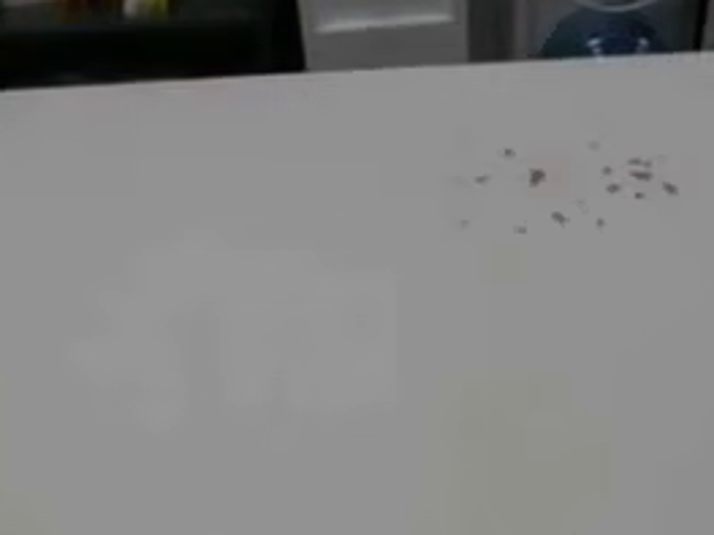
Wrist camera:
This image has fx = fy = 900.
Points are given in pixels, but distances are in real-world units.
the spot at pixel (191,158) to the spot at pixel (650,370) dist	12.2 inches
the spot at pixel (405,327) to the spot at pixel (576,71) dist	10.8 inches
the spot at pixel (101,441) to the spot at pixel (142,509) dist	1.8 inches
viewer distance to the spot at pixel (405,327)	15.9 inches
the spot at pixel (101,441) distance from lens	14.3 inches
